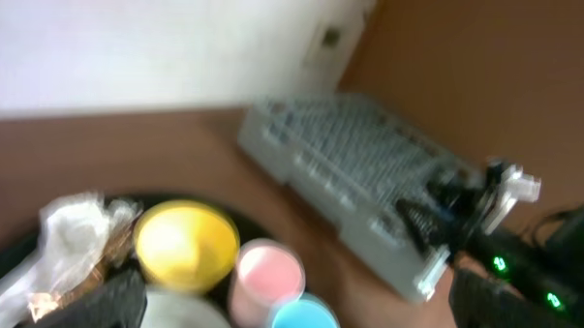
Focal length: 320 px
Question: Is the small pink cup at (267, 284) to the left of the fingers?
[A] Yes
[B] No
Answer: [A]

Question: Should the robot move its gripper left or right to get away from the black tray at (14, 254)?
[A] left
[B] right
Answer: [B]

